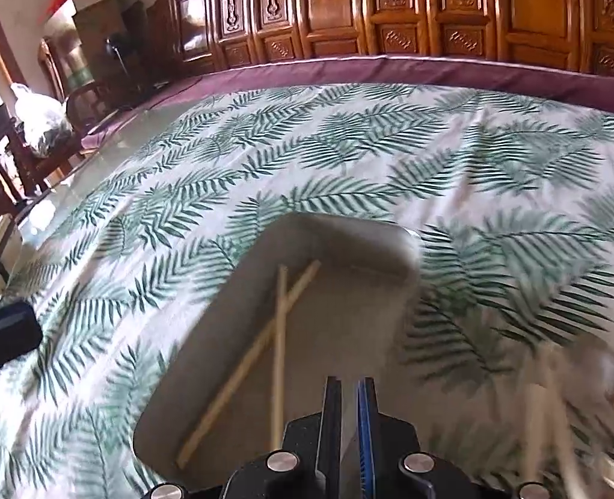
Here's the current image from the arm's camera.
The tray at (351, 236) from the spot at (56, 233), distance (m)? Around 0.549 m.
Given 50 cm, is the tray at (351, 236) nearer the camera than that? yes
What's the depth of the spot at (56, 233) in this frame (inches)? Somewhere near 21.5 in.
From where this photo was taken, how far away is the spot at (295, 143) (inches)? Estimated at 19.7 in.
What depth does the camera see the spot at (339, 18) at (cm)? That's 116.0 cm.
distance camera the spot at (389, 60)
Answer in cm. It's about 105.3 cm away.
